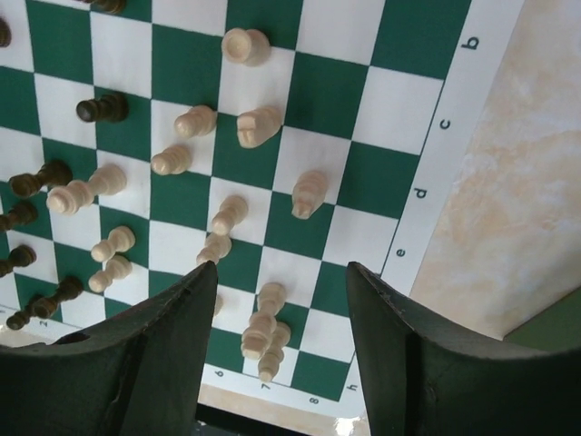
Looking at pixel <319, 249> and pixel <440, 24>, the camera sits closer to pixel <440, 24>.
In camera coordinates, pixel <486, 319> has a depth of 22 centimeters.
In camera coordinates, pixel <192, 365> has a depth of 11 centimeters.
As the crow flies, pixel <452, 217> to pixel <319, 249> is 8 centimeters.
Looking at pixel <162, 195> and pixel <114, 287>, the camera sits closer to pixel <162, 195>.
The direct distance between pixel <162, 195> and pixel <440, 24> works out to 17 centimeters.
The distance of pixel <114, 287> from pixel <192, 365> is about 17 centimeters.
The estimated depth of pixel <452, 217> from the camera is 19 centimeters.
